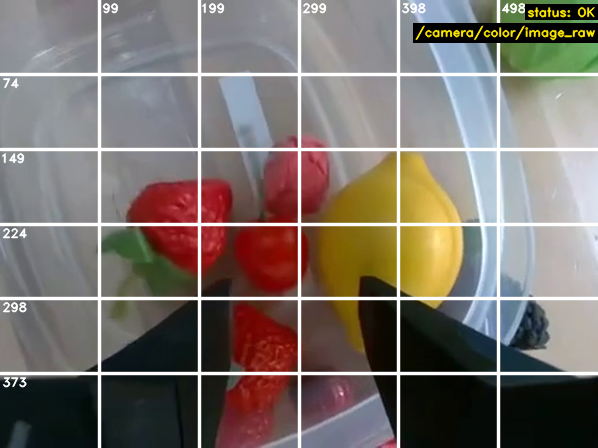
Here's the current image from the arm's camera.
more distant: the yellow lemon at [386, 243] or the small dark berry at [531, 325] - The small dark berry
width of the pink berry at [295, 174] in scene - 2 cm
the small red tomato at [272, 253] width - 2 cm
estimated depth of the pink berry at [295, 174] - 13 cm
